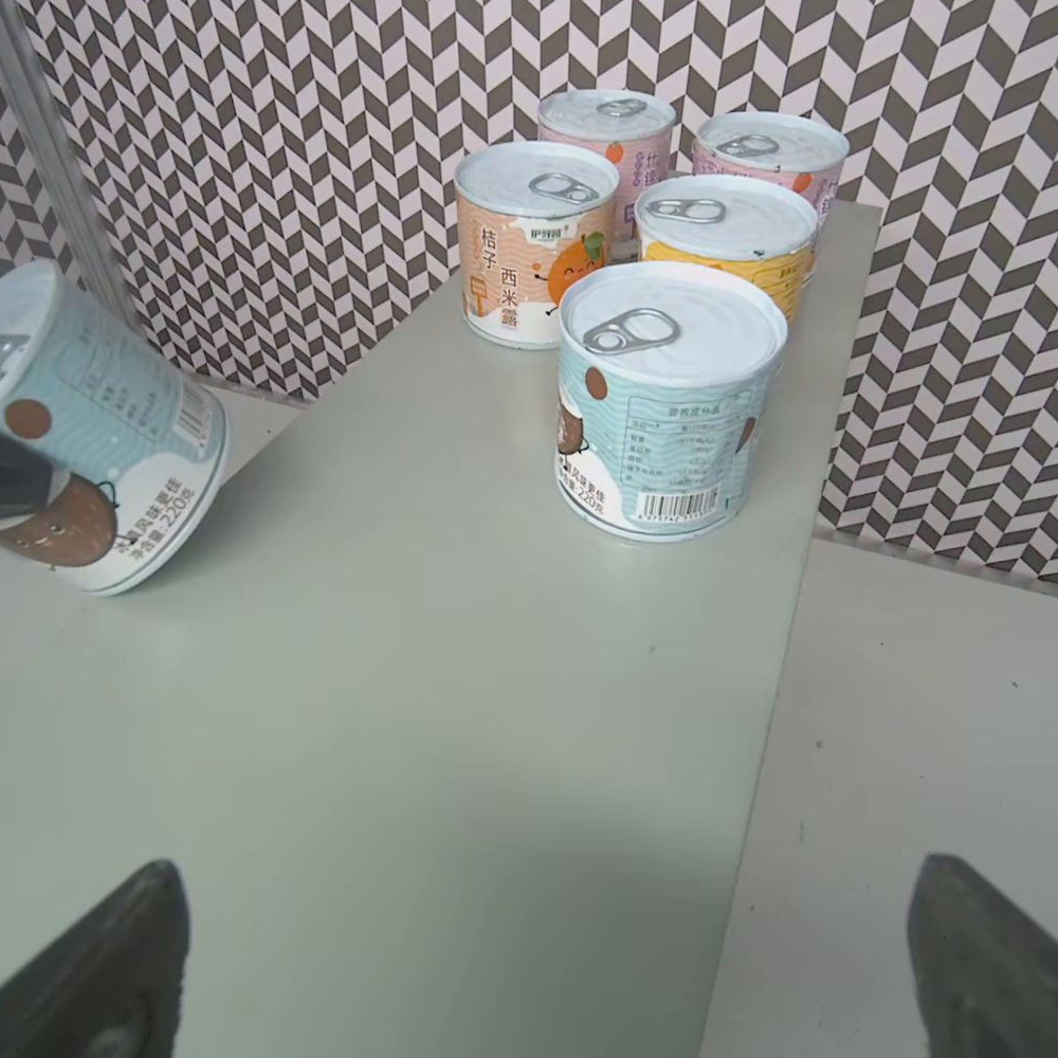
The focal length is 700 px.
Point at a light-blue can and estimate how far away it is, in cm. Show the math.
Pixel: (670, 330)
Edges: (662, 540), (677, 262)
Apparent size = √((677 − 662)² + (540 − 262)²) = 278 px
Actual size ≈ 9.5 cm
Distance = focal length × actual size ÷ apparent size = 700 × 9.5 ÷ 278 = 23.9 cm
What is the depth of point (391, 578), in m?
0.238
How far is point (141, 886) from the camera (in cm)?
8.9
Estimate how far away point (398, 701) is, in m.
0.205
